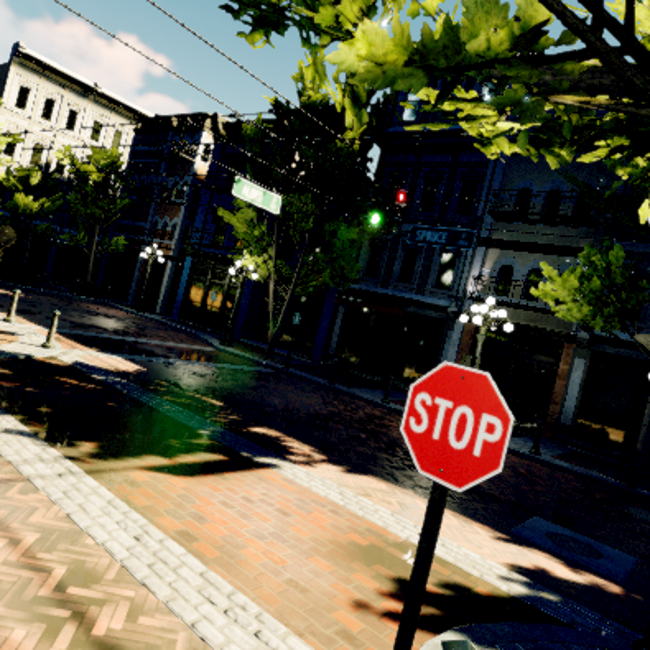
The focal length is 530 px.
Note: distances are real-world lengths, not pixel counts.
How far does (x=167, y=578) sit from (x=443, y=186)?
768 inches

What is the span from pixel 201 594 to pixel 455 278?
57.1 ft

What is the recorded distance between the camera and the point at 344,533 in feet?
19.0

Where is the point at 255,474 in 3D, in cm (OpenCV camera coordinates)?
(-92, 194, 693)

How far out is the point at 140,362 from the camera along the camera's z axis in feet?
42.9

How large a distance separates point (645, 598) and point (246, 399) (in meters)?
7.90

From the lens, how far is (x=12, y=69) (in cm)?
3014

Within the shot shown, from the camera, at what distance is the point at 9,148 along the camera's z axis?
3108 centimetres

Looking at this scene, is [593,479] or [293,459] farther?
[593,479]

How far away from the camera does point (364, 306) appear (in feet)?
65.3

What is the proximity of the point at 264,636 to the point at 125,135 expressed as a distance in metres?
39.4

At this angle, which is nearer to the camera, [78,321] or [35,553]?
[35,553]

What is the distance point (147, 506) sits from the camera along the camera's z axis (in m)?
5.16

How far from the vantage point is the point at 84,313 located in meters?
21.4

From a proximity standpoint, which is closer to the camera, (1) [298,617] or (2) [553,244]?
(1) [298,617]

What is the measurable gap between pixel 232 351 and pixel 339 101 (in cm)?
1690

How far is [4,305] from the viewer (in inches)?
692

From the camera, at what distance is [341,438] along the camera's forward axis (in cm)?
1037

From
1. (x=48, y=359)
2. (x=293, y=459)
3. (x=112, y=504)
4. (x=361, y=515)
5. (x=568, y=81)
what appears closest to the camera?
(x=568, y=81)

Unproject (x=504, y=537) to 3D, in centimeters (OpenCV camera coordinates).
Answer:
(230, 273, 708)

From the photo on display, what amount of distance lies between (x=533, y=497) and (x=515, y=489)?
35 cm

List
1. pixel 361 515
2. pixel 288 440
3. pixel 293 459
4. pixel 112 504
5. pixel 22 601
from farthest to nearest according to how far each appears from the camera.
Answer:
1. pixel 288 440
2. pixel 293 459
3. pixel 361 515
4. pixel 112 504
5. pixel 22 601

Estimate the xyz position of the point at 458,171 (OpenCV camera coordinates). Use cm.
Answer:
(518, -604, 2077)
